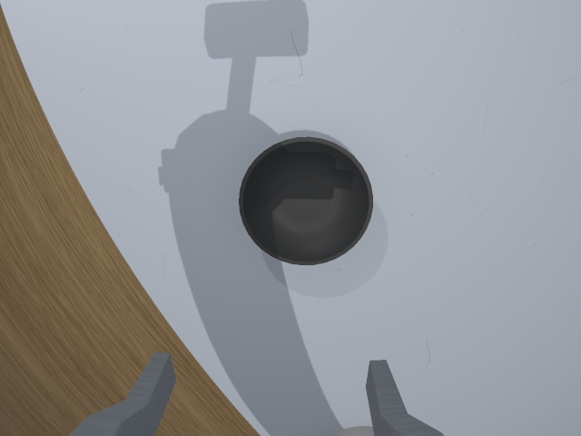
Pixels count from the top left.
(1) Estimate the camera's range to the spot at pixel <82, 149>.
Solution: 10.8 in
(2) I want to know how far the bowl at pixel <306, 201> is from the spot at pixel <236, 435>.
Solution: 58.0 in
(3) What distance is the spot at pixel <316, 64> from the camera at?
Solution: 9.8 in
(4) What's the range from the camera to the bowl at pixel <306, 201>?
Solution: 10.9 in
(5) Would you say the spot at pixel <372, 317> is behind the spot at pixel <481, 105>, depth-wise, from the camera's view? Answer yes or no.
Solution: Yes
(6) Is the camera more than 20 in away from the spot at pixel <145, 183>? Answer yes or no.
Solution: No
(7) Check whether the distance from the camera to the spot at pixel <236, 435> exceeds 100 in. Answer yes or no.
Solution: No
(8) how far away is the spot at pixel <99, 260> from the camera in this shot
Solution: 44.7 in
